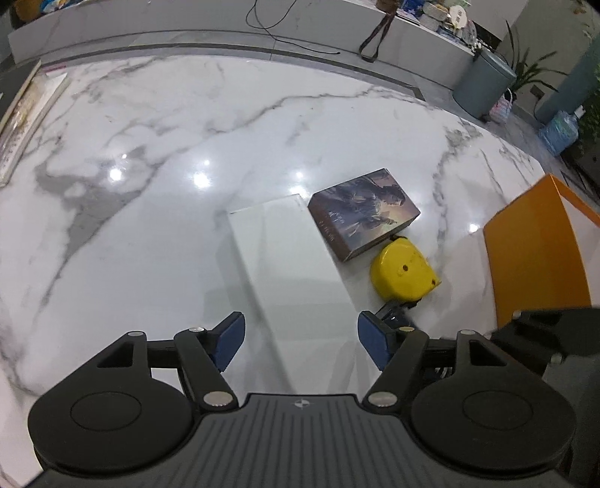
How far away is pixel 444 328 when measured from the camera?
22.3 centimetres

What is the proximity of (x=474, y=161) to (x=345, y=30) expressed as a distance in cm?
128.9

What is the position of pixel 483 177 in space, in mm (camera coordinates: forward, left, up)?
(338, -267, 107)

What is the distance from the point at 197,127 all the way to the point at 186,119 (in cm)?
2.0

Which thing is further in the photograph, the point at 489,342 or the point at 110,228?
the point at 110,228

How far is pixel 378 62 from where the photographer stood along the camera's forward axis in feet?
4.173

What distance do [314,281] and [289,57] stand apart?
1.306m

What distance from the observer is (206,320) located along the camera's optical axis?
0.186 meters

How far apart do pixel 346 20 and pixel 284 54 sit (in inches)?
16.07

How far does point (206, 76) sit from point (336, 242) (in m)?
0.281

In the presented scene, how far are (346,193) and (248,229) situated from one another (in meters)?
0.090

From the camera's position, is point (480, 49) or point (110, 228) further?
point (480, 49)

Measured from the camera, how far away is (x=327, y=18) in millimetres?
1070

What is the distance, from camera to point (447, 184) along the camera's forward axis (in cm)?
30.6

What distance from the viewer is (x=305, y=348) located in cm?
16.6

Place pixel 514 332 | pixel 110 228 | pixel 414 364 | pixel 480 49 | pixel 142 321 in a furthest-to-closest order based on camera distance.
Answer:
1. pixel 480 49
2. pixel 110 228
3. pixel 142 321
4. pixel 514 332
5. pixel 414 364

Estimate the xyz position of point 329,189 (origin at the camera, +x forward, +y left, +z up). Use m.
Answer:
(0.227, -0.023, 0.050)

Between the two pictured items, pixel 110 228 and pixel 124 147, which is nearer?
pixel 110 228

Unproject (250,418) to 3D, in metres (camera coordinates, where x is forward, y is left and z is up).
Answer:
(0.053, 0.011, -0.037)

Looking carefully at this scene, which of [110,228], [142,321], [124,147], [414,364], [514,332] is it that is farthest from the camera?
[124,147]

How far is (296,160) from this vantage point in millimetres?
264

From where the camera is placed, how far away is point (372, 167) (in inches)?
11.17

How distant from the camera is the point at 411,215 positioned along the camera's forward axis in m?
0.235
